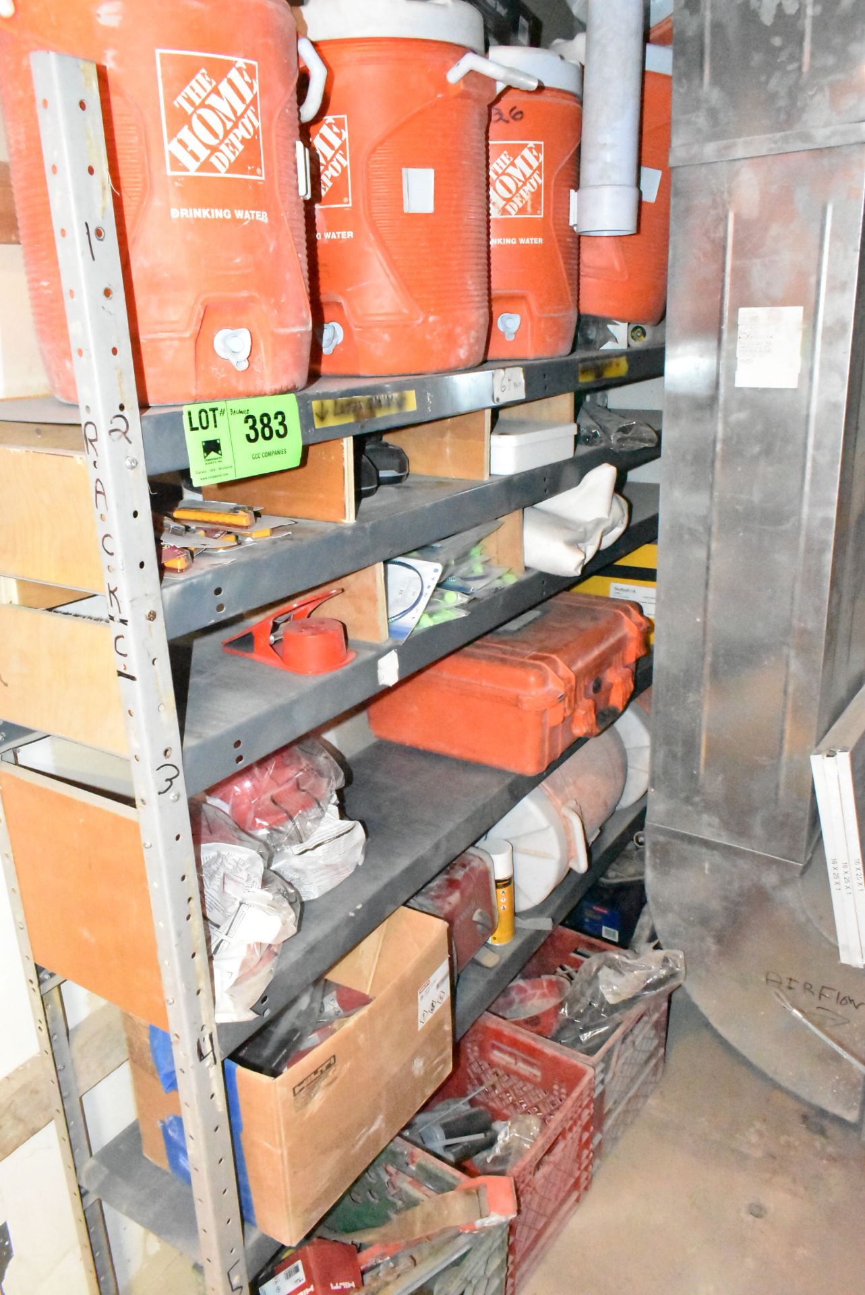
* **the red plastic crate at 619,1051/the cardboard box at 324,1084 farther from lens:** The red plastic crate.
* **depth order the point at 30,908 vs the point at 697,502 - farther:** The point at 697,502.
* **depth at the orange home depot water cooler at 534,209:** 173 centimetres.
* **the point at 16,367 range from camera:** 152 centimetres.
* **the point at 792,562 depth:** 184 centimetres.
